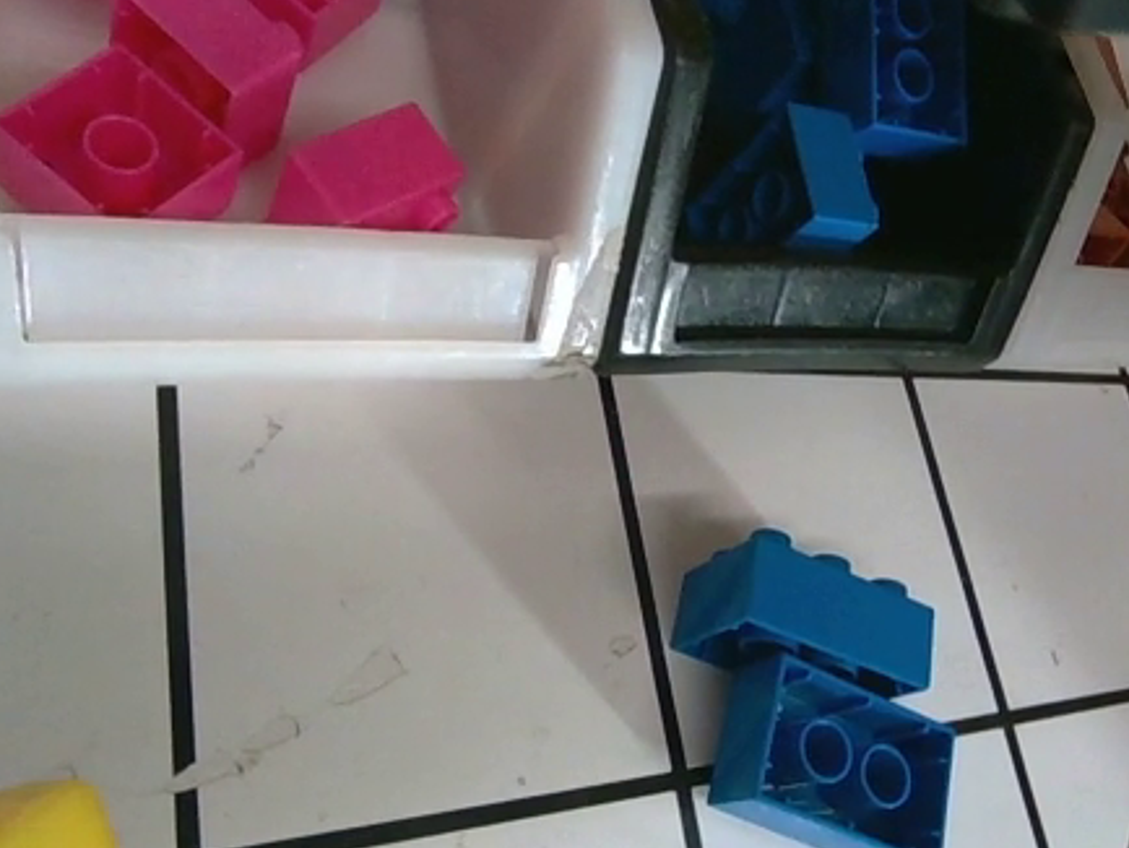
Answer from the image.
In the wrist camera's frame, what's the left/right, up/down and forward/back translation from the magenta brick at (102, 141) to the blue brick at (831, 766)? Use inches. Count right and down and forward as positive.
(5.6, 4.9, 0.9)
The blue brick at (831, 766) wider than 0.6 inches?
yes
